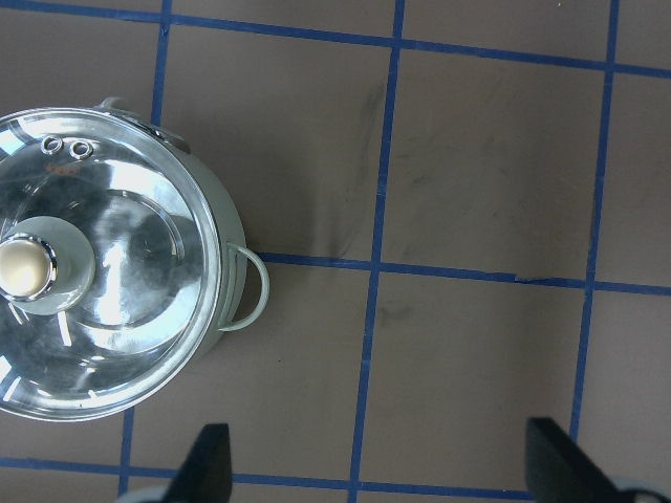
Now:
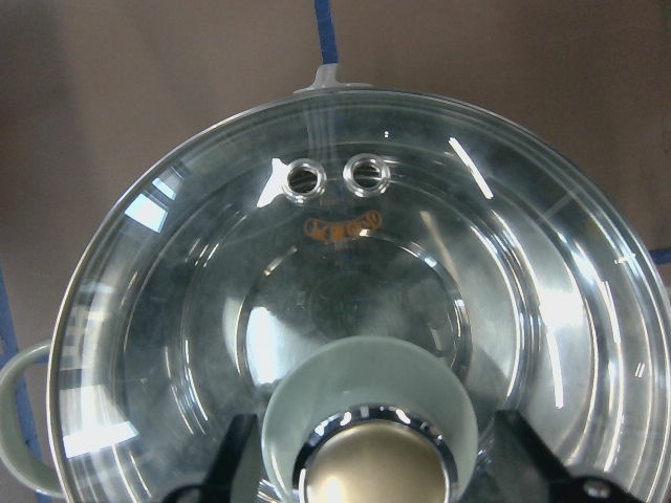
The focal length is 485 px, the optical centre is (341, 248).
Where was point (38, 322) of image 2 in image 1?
out of view
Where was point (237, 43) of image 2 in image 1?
[104, 69]
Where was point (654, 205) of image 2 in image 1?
[335, 229]
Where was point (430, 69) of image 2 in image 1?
[217, 114]
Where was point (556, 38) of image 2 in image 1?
[296, 115]
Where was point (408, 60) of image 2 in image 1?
[205, 105]
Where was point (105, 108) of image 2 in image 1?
[13, 86]
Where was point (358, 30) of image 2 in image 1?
[178, 80]
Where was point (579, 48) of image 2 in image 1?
[308, 124]
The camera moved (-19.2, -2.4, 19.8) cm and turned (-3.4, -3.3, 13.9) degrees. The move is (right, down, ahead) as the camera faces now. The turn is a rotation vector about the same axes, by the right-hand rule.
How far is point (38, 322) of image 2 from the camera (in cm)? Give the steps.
Match in image 1: out of view, so can't triangulate
Depth by eye: about 31.9 cm
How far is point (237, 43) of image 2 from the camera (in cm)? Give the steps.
Match in image 1: (104, 69)
Lens distortion: small
With the camera's turn undone = (104, 69) rotated by (3.4, 3.3, -13.9) degrees = (94, 100)
Disparity in x = 94 - 237 = -143 px
Pixels from centre = 94 - 341 = -247 px
Depth = (focal length * move right - pixels from centre * move ahead) / disparity = (485 * (-19.2) - (-247) * 19.8) / (-143) = (-9312 - (-4890.6)) / (-143) = -4421.4 / (-143) = 30.9 cm
